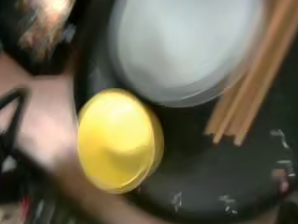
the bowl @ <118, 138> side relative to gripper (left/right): Left.
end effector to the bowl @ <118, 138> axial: 11.5 inches.
